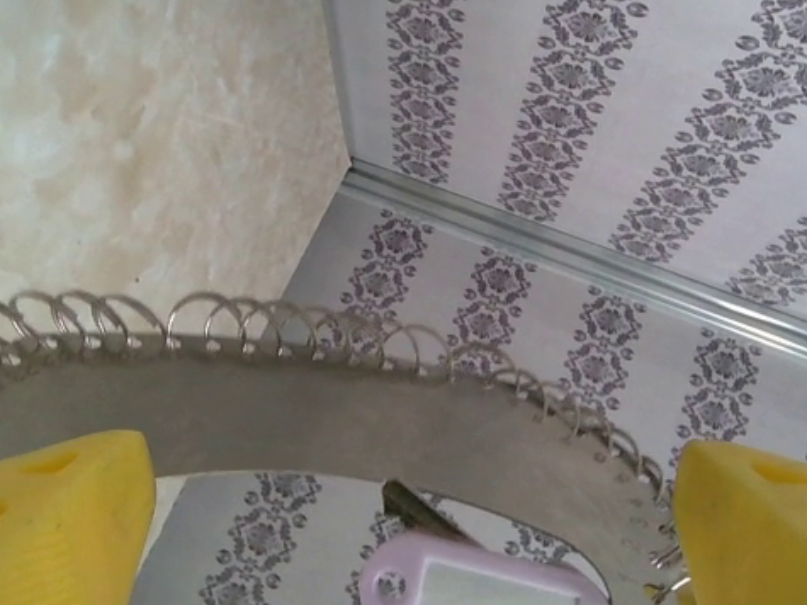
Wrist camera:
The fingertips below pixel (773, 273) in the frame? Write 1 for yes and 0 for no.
1.
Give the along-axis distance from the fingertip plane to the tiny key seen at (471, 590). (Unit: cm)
Approx. 1.4 cm.
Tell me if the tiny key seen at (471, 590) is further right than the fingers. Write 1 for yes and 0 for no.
1
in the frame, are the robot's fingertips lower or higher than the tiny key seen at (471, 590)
Higher.
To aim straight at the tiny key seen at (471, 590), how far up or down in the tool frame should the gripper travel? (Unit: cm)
4.7 cm down.
